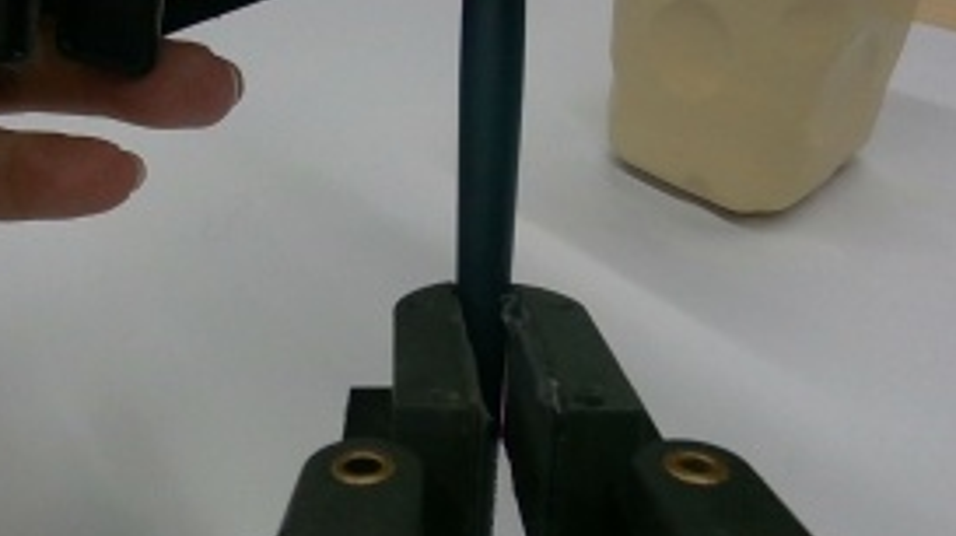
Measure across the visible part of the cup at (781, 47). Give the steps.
Actual size ≈ 9.4 cm
Opposite edges: (614, 47), (901, 47)
Size in the image = 901 - 614 = 287 px
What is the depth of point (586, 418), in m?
0.068
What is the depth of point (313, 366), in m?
0.250
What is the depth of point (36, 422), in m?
0.245
